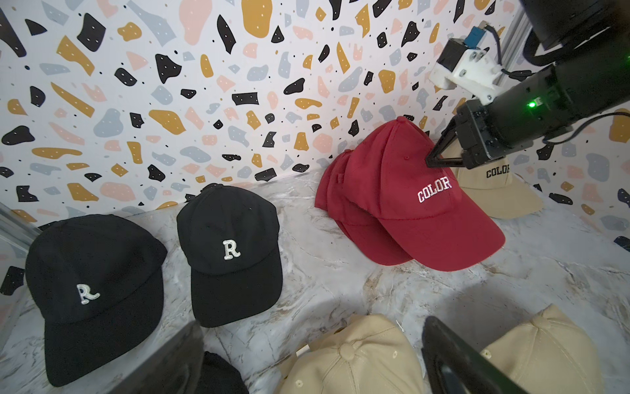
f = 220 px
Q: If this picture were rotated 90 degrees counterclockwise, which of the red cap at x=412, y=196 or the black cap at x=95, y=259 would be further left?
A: The red cap.
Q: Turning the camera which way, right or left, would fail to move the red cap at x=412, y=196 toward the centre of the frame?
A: Left.
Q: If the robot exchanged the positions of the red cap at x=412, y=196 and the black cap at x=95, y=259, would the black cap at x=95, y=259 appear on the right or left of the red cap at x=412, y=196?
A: Right.
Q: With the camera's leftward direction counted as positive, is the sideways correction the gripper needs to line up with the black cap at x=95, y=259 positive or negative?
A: Positive.
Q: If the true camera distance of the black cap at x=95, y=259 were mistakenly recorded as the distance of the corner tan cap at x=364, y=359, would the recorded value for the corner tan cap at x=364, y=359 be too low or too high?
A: Too high.
